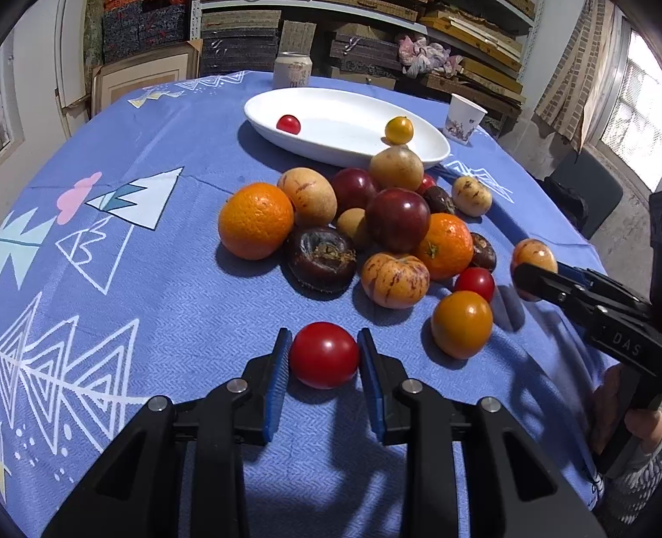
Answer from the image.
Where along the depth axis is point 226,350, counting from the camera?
12.4 cm or so.

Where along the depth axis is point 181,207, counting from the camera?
18.2 cm or so.

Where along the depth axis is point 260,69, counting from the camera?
102.5 cm or so.

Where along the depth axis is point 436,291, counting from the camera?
17.3 cm or so.

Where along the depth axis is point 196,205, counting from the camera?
18.6 cm or so.

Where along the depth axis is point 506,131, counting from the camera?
133.6 cm or so.

